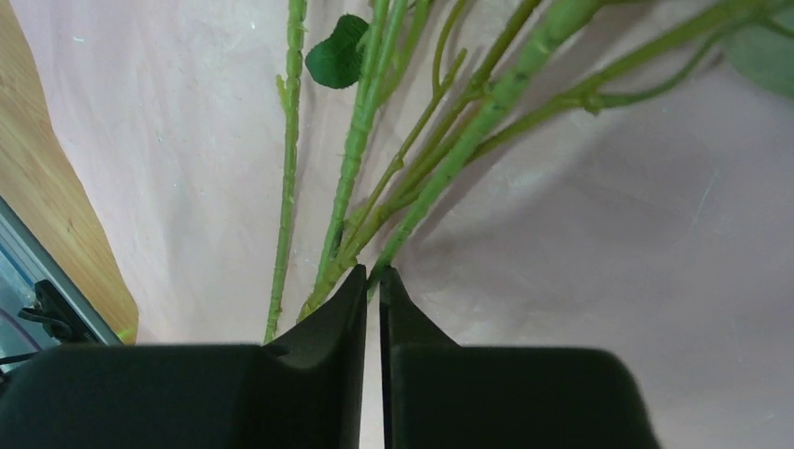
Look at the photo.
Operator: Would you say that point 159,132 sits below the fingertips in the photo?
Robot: no
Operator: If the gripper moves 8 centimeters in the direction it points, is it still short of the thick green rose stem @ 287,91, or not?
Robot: no
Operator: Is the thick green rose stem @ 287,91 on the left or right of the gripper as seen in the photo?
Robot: left
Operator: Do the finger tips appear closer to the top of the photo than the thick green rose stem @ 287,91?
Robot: no
